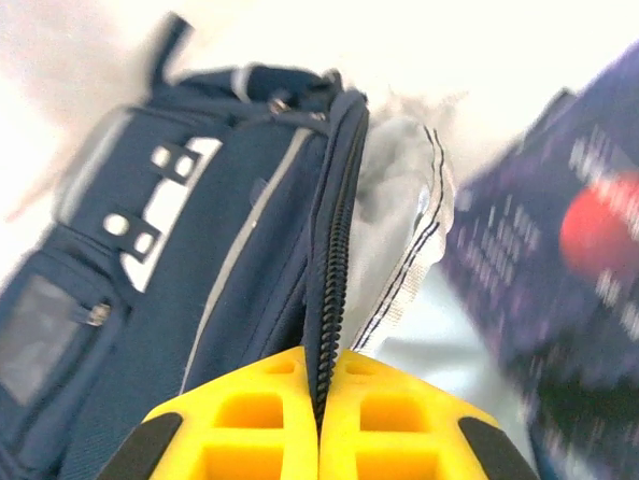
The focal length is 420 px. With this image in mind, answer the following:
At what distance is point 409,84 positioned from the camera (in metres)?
0.384

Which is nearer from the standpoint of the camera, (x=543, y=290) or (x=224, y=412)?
(x=224, y=412)

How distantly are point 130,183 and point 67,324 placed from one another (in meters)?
0.118

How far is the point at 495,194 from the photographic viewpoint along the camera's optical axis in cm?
19.8

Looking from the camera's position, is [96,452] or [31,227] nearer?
[96,452]

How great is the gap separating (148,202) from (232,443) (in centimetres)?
29.3

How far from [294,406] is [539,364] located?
150 millimetres

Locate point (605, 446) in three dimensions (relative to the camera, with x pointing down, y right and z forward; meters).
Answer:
(0.076, 0.105, 0.155)

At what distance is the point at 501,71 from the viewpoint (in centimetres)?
36.5

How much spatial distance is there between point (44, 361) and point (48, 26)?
0.277m

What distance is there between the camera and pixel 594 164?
0.158 metres

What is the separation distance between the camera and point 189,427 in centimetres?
6.1

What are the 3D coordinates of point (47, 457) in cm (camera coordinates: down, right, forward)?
(15.1, -18.8, 28.7)

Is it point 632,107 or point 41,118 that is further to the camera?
point 41,118

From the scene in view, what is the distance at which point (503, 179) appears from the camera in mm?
194

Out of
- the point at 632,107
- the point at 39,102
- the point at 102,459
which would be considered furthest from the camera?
the point at 39,102

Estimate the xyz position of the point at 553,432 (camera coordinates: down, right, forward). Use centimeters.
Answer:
(8.0, 9.7, 17.4)

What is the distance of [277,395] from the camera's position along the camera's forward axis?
0.071m

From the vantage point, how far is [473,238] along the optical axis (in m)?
0.209

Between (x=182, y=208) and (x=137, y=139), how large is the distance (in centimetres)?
7.9

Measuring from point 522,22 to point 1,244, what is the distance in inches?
22.24

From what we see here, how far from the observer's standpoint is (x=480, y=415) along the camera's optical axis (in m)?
0.065

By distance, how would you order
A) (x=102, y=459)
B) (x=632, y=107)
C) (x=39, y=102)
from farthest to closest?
(x=39, y=102) → (x=102, y=459) → (x=632, y=107)
